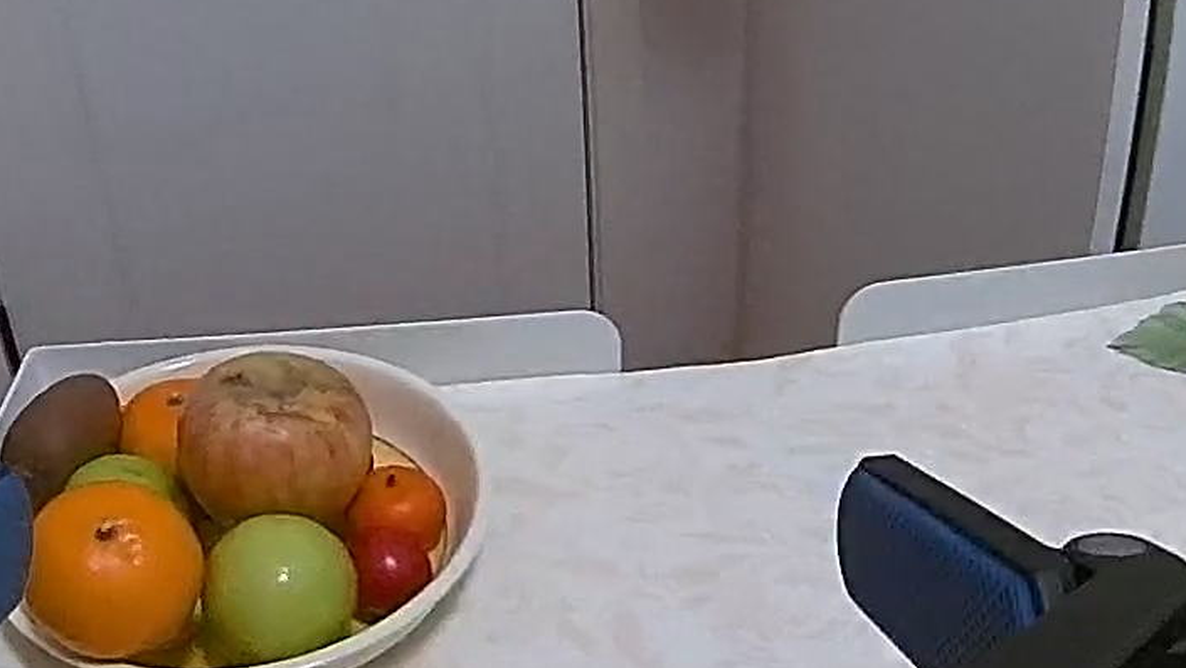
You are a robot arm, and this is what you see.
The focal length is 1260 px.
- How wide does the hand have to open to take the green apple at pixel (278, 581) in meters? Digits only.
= 0.051
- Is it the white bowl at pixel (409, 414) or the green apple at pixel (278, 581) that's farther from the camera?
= white bowl
